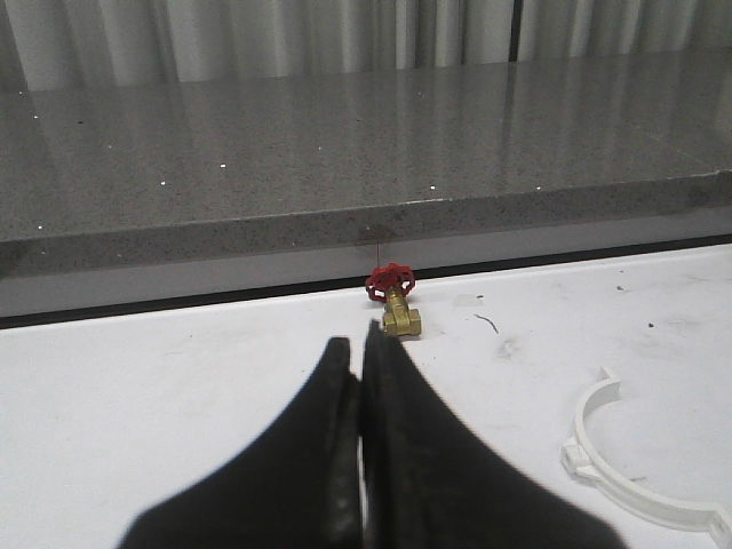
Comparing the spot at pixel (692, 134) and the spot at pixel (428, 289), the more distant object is the spot at pixel (692, 134).
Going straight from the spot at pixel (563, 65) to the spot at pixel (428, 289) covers 73.2 cm.
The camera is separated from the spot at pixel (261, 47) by 107.8 cm.
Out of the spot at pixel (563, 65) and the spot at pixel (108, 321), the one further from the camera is the spot at pixel (563, 65).
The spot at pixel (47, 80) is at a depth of 104.3 cm.
